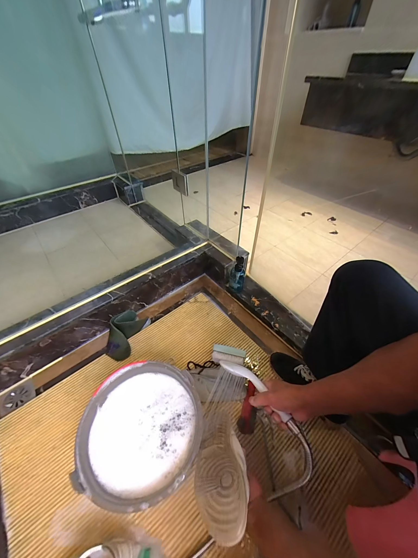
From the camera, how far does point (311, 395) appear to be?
0.429 m

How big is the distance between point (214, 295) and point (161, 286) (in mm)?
249

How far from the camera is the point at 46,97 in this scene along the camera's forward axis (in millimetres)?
1375

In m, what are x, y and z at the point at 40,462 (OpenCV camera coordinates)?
(-0.470, 0.510, 0.588)

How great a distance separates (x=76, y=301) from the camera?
0.776 m

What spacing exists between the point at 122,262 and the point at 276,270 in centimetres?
83.2

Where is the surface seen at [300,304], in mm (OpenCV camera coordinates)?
(416, 114, 955)

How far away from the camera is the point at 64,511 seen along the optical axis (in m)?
0.529

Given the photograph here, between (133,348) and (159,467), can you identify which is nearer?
(159,467)

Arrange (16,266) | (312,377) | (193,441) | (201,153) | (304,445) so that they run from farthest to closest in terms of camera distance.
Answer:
(201,153) → (16,266) → (312,377) → (193,441) → (304,445)

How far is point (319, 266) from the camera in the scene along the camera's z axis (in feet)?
3.711

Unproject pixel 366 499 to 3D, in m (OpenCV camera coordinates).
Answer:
(0.393, 0.550, 0.526)

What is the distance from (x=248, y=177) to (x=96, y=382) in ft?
5.409

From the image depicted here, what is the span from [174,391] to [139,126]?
1671 mm

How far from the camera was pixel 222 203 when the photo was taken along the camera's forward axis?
151.9cm

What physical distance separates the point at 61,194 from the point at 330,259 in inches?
69.16

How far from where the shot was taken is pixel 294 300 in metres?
0.975

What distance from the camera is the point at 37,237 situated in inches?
50.39

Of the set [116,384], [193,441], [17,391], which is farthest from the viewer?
[17,391]

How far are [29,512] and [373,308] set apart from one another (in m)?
0.993

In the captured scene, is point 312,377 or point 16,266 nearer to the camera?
point 312,377

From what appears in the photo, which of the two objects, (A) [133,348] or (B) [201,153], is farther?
(B) [201,153]

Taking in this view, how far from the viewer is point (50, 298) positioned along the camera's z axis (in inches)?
43.46
